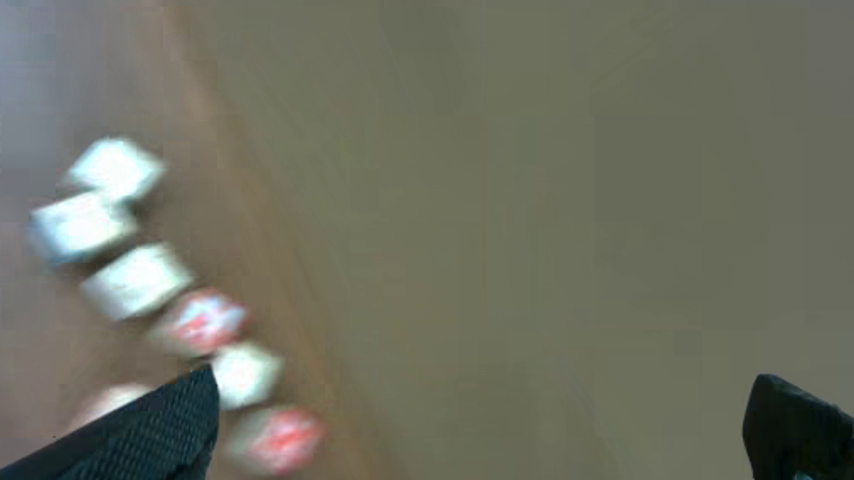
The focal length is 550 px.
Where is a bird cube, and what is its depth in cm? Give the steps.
Position in the image: (144, 278)
Edge pixels: (121, 258), (155, 309)
Apparent size = sqrt((155 - 121)^2 + (309 - 258)^2) = 61 px
Physical size ≈ 3.7 cm
Distance = focal length * physical size / apparent size = 550 * 3.7 / 61 = 33.4 cm
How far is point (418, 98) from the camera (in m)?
0.33
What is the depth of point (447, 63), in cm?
31.3
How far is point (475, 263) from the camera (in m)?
0.34
